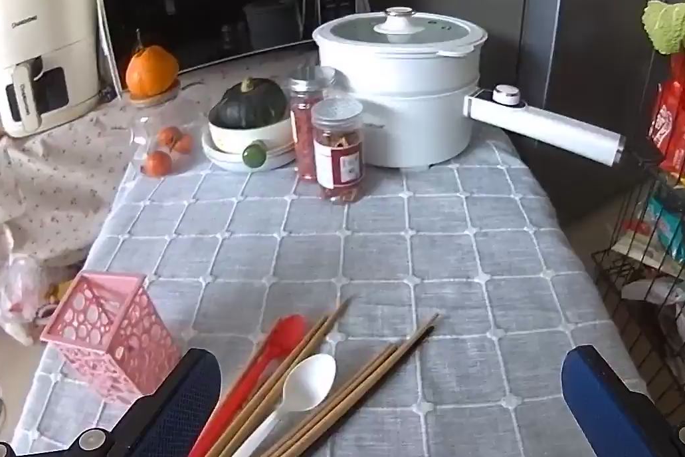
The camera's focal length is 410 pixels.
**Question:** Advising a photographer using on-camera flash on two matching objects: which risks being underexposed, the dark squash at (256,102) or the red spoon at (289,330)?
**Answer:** the dark squash

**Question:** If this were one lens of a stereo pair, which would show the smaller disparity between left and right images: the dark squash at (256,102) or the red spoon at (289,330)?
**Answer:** the dark squash

